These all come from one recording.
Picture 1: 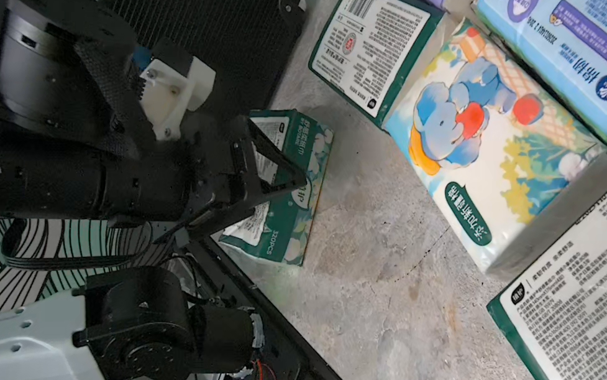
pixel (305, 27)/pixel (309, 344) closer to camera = pixel (309, 344)
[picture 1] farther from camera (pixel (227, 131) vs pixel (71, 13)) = pixel (227, 131)
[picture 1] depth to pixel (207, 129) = 34.9 centimeters
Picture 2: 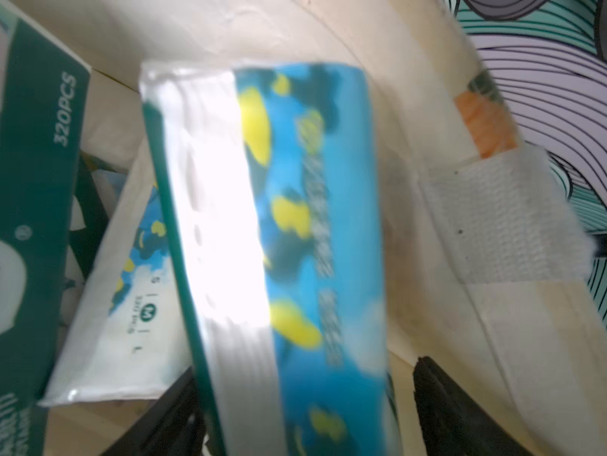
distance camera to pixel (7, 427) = 9.7 centimeters
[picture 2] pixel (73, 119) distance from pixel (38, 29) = 2.9 centimeters
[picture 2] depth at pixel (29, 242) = 9.7 centimeters
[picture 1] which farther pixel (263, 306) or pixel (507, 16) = pixel (263, 306)
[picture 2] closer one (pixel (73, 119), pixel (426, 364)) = pixel (426, 364)
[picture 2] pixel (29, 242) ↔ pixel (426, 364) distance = 14.9 centimeters
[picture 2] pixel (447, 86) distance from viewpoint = 9.3 centimeters
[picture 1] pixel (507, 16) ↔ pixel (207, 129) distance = 22.4 centimeters
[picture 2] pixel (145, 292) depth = 12.5 centimeters
